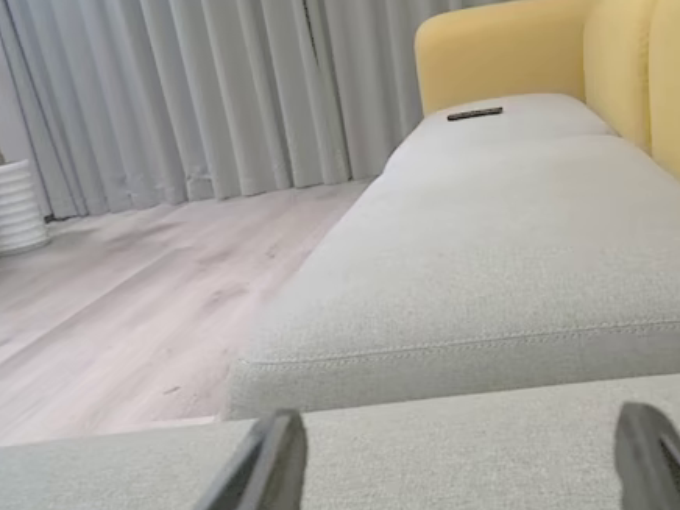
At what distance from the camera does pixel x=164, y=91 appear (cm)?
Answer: I'd say 406.0 centimetres.
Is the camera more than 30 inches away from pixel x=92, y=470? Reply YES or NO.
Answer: NO
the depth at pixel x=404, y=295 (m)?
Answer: Around 0.743 metres.
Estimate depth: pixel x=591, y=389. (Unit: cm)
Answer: Maybe 45.5 centimetres.
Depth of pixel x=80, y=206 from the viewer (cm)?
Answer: Depth: 429.9 centimetres.
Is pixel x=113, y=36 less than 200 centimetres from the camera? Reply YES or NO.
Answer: NO
